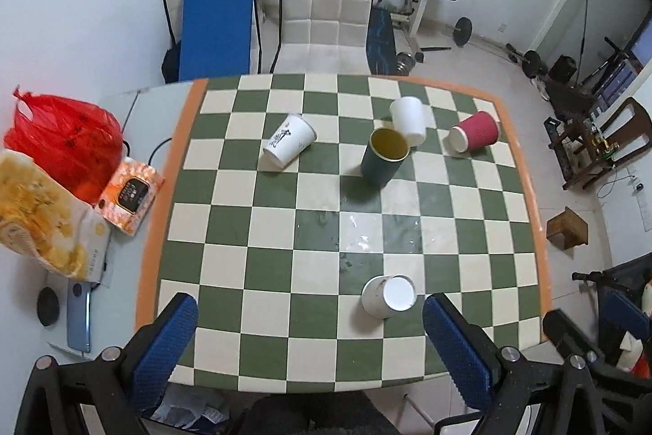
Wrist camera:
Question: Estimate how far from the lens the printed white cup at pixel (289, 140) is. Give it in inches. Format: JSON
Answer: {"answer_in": 20.9}

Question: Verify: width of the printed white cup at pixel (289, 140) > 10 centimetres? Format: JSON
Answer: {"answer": false}

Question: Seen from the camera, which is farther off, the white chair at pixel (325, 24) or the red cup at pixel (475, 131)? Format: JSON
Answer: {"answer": "white chair"}

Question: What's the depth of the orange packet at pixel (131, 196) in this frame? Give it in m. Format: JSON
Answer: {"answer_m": 0.461}

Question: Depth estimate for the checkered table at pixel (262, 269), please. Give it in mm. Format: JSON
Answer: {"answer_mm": 502}

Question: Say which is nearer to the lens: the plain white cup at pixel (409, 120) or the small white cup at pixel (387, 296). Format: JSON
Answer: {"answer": "small white cup"}

